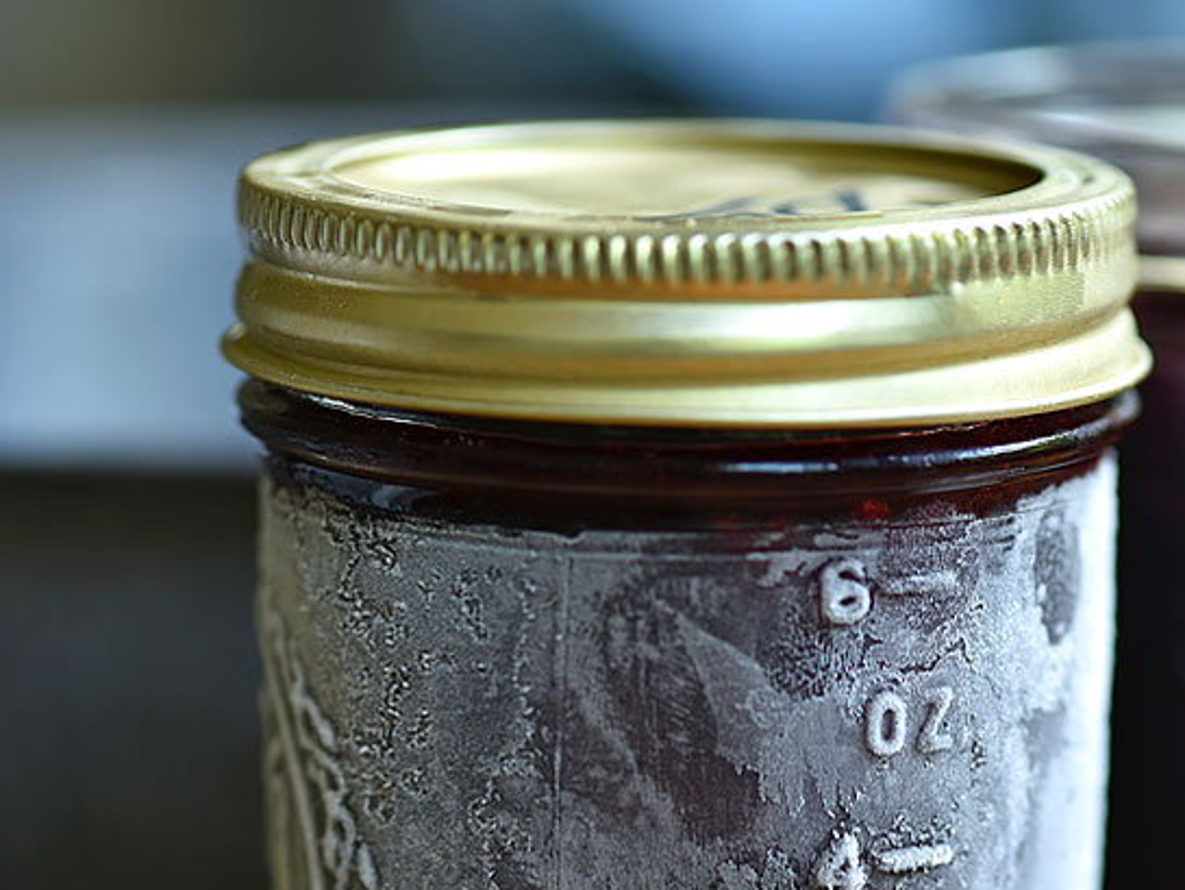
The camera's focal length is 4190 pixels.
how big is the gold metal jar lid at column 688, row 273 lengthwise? 69 mm or so.
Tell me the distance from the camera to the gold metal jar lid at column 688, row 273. The camera is 320 mm from the gold metal jar lid at column 688, row 273.
